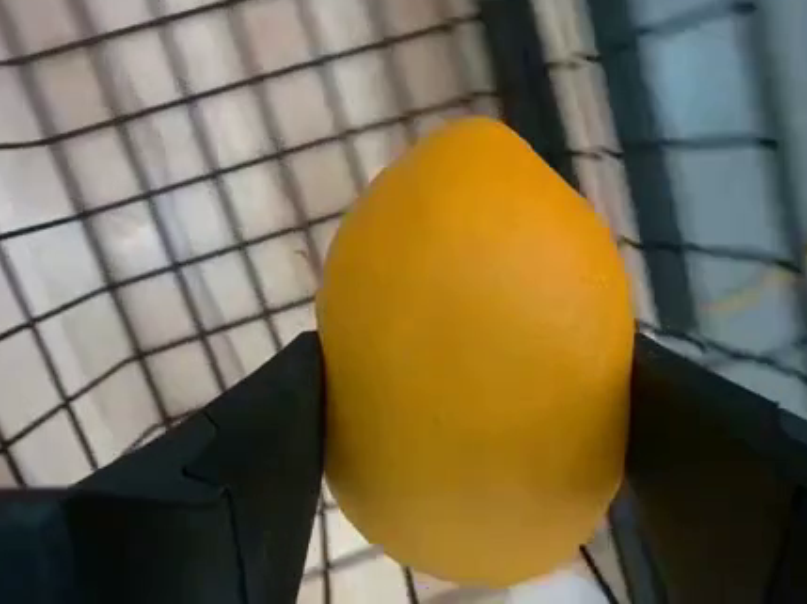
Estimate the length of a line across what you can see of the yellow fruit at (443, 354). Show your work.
Actual size: about 4.5 cm
Edge pixels: (325, 362), (631, 343)
Size in pixels = sqrt((631 - 325)^2 + (362 - 343)^2) = 307 px
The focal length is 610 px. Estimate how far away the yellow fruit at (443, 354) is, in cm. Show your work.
Depth = focal length * actual size / size in pixels = 610 * 4.5 / 307 = 8.9 cm
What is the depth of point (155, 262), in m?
0.23
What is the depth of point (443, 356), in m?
0.08
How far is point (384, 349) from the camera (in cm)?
8.4
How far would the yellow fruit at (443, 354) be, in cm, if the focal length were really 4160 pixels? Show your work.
Depth = focal length * actual size / size in pixels = 4160 * 4.5 / 307 = 61.0 cm
